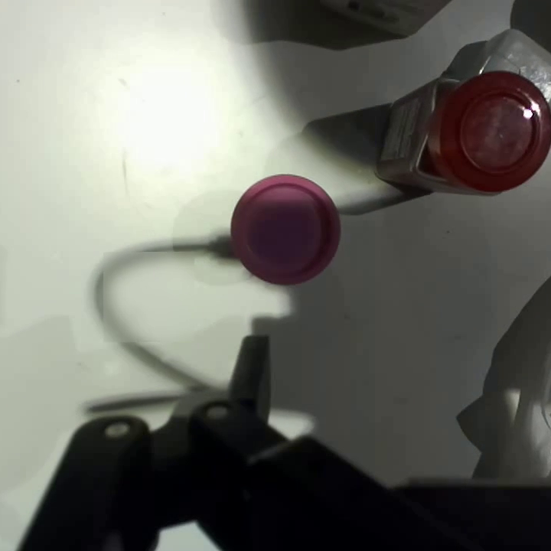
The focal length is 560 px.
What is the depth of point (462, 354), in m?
0.337
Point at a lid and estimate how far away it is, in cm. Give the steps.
Position in the image: (285, 216)
Edges: (231, 229), (340, 229)
Size in pixels = 340 - 231 = 109 px
Physical size ≈ 4.9 cm
Distance from the camera = focal length × physical size / size in pixels = 560 × 4.9 / 109 = 25.2 cm
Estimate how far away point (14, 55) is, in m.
0.283
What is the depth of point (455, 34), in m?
0.303
